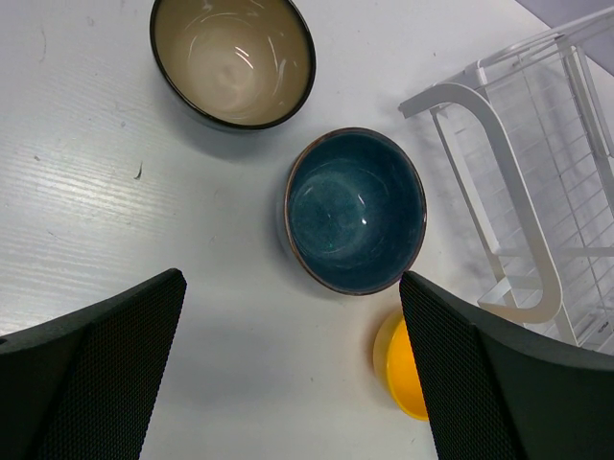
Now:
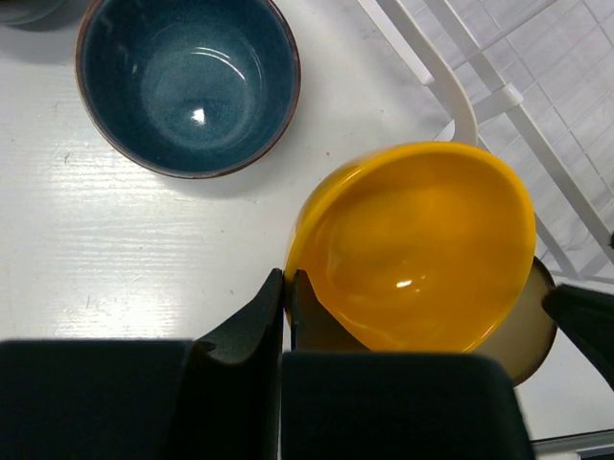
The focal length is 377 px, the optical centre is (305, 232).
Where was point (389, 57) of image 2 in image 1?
[450, 213]
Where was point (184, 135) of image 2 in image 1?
[310, 243]
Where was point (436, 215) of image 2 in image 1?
hidden
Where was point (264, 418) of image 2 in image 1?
on the gripper
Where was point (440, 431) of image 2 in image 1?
on the gripper
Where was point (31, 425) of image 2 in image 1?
on the gripper
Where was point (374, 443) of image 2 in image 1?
on the gripper
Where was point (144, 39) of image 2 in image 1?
[310, 167]
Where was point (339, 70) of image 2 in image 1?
hidden
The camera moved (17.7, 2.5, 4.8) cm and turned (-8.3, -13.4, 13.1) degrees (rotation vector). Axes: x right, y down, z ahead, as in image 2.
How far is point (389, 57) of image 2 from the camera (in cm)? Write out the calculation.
Match in image 1: (450, 213)
Lens distortion: small
Without the rotation = (450, 213) rotated by (8.3, 13.4, -13.1) degrees = (552, 102)
Disparity in x = 552 - 389 = 163 px
Pixels from centre = 552 - 305 = 247 px
Depth = (focal length * move right - pixels from centre * move ahead) / disparity = (377 * 17.7 - 247 * 4.8) / 163 = (6672.9 - 1185.6) / 163 = 5487.3 / 163 = 33.7 cm
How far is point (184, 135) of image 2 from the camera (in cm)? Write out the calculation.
Match in image 1: (310, 243)
Lens distortion: small
Without the rotation = (310, 243) rotated by (8.3, 13.4, -13.1) degrees = (396, 176)
Disparity in x = 396 - 184 = 212 px
Pixels from centre = 396 - 305 = 91 px
Depth = (focal length * move right - pixels from centre * move ahead) / disparity = (377 * 17.7 - 91 * 4.8) / 212 = (6672.9 - 436.8) / 212 = 6236.1 / 212 = 29.4 cm
